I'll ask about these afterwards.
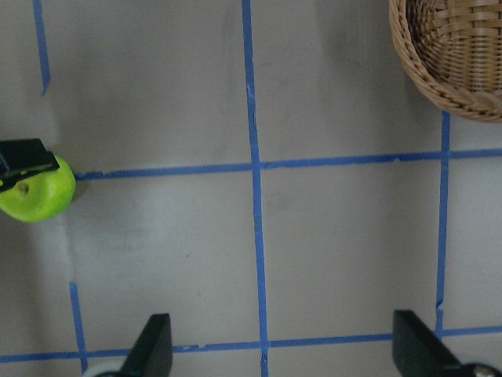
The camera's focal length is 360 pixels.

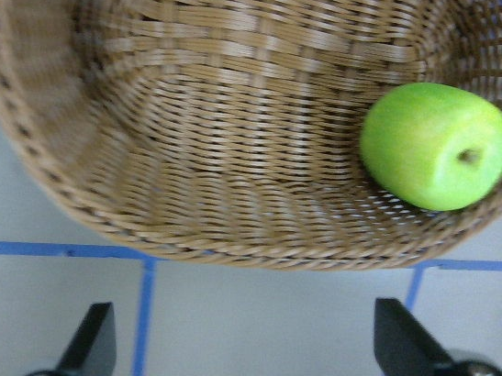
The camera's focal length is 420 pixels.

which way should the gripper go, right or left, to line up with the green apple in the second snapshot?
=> right
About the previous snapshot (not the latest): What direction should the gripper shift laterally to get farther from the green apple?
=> right
